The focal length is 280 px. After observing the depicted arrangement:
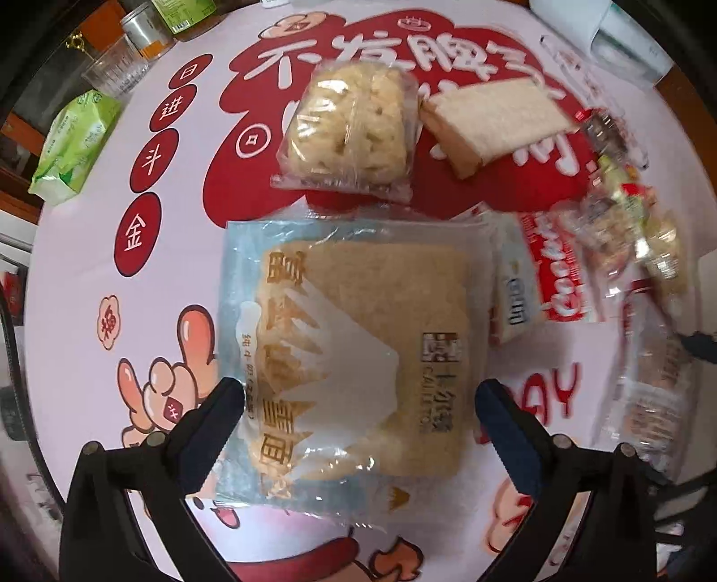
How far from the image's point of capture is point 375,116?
0.112 meters

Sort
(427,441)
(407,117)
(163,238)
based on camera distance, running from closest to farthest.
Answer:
(427,441), (407,117), (163,238)

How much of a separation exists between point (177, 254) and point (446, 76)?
0.738 feet

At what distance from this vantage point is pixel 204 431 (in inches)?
2.78

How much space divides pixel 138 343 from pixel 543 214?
24.9 centimetres

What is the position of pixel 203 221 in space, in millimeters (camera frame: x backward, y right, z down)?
(-141, -91, -49)

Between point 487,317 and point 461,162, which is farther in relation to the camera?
point 461,162

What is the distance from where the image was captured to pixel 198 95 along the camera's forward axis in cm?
16.1

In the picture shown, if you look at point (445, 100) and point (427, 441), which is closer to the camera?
point (427, 441)

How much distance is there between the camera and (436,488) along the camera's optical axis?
115 mm

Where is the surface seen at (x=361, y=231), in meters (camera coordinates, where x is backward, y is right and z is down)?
(-0.113, 0.002, -0.030)

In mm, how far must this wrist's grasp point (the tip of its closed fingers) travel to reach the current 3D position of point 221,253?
97

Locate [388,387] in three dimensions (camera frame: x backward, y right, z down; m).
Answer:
(-0.098, 0.012, 0.031)

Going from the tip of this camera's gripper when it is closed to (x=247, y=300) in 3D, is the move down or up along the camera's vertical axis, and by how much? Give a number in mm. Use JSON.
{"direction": "up", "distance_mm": 36}

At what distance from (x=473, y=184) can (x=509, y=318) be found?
3.01 inches

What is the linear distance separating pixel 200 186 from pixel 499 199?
0.182 m

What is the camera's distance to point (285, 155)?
11.6 centimetres

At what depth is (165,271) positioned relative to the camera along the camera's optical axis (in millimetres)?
139

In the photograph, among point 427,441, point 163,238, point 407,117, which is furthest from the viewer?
point 163,238

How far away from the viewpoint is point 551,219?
0.109 metres

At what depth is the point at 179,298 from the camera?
5.37 inches

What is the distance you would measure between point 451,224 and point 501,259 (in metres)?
0.028

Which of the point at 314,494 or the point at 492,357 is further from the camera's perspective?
the point at 492,357

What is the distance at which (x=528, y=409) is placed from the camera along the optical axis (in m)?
0.117

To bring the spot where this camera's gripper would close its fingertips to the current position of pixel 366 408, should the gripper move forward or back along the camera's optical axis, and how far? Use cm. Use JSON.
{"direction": "back", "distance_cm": 3.3}

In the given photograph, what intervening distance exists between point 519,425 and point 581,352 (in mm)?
93

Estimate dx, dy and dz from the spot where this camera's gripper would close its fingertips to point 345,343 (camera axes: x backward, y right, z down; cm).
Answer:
(2.8, -0.4, -2.0)
